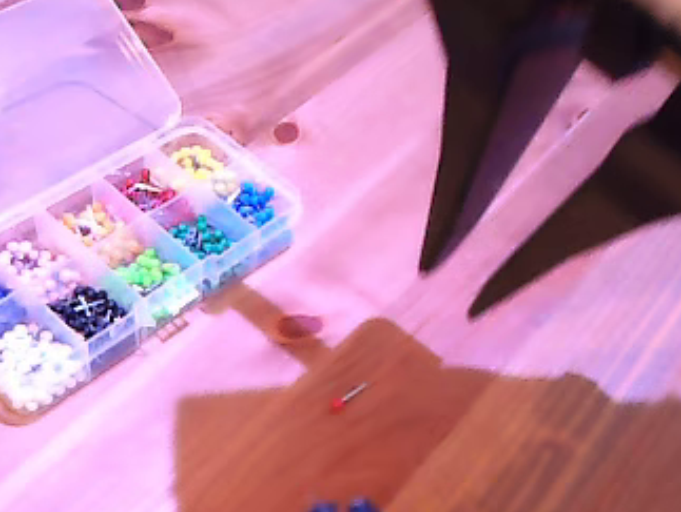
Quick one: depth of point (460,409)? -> 0.317 m
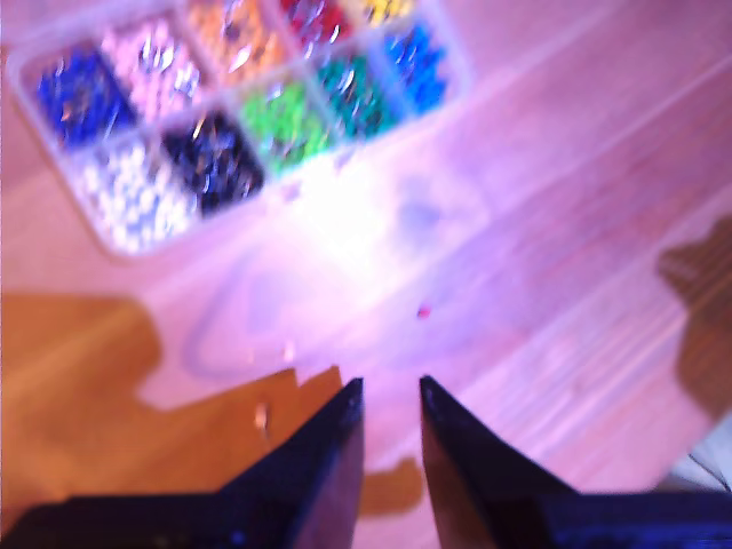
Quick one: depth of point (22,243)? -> 0.148 m
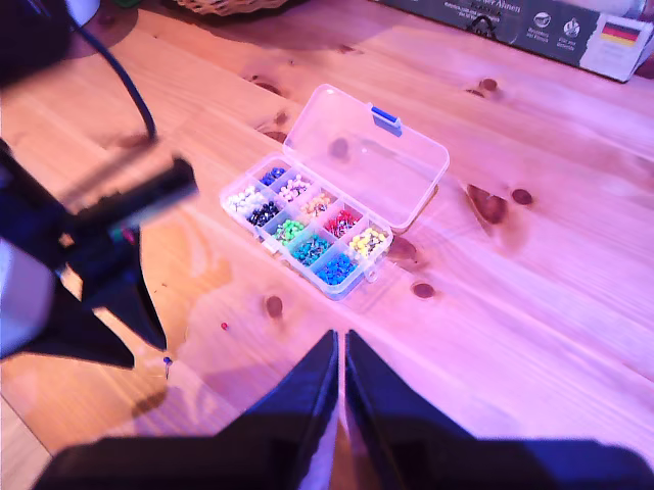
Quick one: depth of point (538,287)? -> 0.305 m
